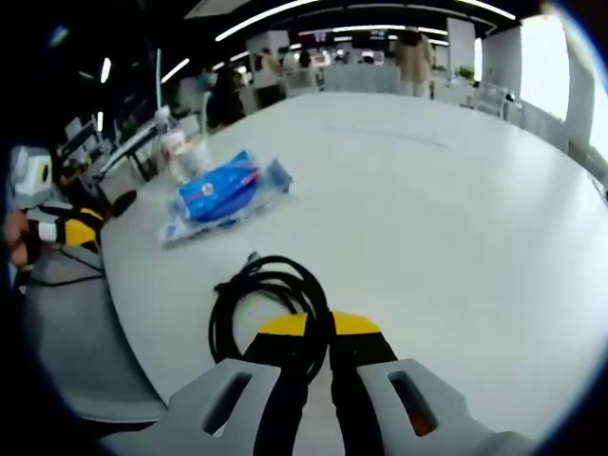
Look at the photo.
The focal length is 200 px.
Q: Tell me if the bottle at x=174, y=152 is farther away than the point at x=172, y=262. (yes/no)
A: Yes
